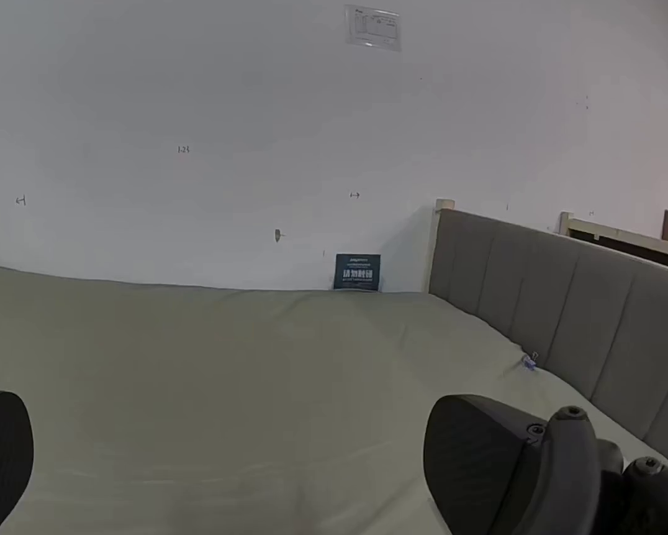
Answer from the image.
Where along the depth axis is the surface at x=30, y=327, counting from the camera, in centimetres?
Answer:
61.4
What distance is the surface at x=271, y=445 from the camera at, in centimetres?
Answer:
49.3
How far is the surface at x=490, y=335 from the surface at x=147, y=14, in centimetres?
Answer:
146.5
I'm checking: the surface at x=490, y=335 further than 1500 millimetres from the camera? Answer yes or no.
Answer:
No
